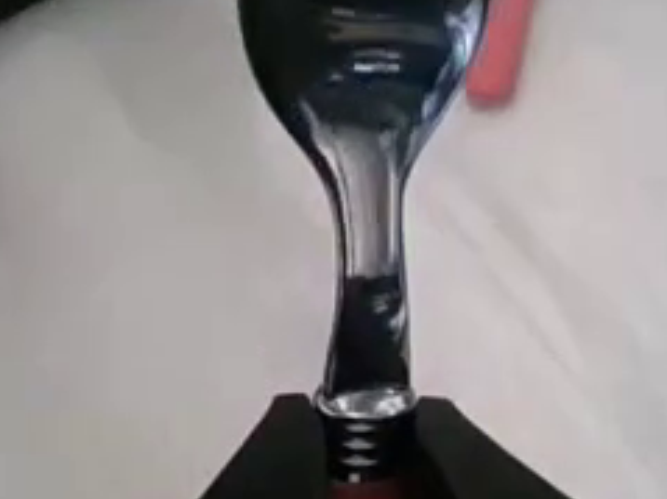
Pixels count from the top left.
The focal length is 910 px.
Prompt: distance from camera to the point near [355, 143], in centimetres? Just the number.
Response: 10.5

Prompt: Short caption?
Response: Gripper holding a shiny metal utensil

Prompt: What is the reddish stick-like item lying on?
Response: A whitish surface

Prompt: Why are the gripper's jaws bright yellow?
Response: They aren't yellow; the gripper's jaws are black.

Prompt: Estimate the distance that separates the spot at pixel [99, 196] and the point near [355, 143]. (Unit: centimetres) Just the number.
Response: 29.2

